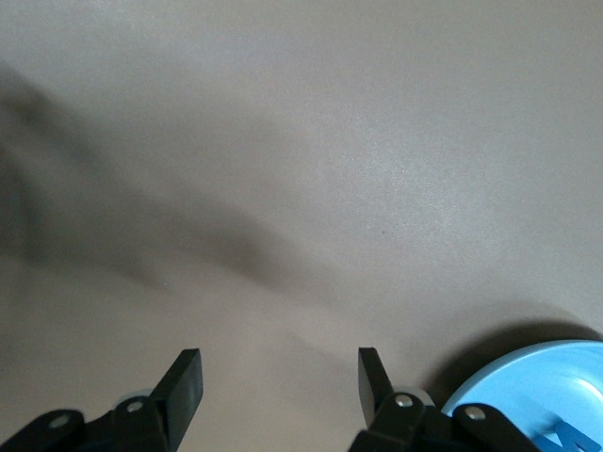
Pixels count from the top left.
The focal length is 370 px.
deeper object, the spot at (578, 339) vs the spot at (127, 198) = spot at (578, 339)
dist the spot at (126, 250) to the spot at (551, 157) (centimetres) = 28.0
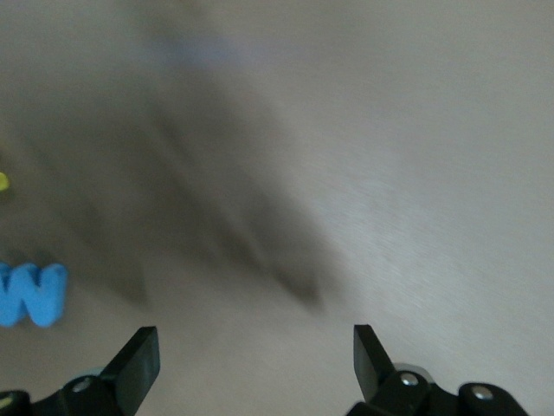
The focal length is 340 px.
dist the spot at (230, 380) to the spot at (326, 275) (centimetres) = 8.1
